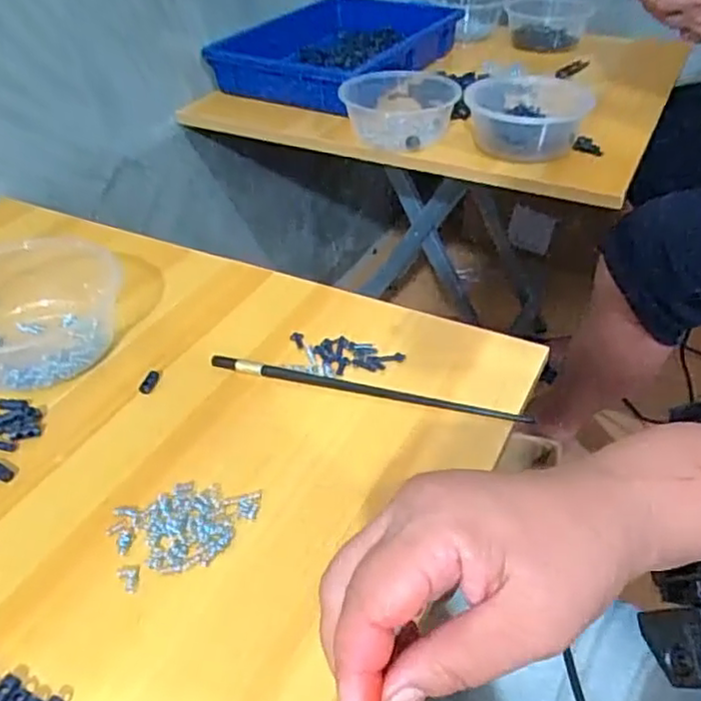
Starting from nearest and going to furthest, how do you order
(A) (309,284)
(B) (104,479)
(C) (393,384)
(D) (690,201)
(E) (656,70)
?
(B) (104,479), (C) (393,384), (A) (309,284), (D) (690,201), (E) (656,70)

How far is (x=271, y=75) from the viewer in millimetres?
842

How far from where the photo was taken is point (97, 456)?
41.8 cm

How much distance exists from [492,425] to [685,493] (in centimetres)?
20.9

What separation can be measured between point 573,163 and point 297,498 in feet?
1.783

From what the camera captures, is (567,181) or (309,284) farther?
(567,181)

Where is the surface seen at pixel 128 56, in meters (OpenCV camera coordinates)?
(-0.264, -0.349, 0.809)

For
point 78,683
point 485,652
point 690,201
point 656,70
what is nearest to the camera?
point 485,652

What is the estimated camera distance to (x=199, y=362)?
0.486 metres

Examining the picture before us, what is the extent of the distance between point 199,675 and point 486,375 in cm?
27.4

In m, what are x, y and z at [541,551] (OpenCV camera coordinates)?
(0.061, 0.064, 0.203)

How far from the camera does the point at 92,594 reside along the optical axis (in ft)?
1.129

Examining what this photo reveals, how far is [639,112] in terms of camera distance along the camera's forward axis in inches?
32.01

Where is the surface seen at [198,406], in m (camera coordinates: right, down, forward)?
(-0.105, 0.039, 0.451)

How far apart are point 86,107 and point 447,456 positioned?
61.9cm

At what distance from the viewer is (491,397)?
17.78 inches

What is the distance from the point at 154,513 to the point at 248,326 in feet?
0.593

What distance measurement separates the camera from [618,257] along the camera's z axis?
0.716 metres

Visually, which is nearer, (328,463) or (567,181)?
(328,463)

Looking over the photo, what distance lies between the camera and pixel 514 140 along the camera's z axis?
71.5 cm

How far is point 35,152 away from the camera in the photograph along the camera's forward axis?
2.383ft

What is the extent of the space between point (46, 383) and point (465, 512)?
35.4cm

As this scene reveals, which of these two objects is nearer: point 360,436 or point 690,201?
point 360,436
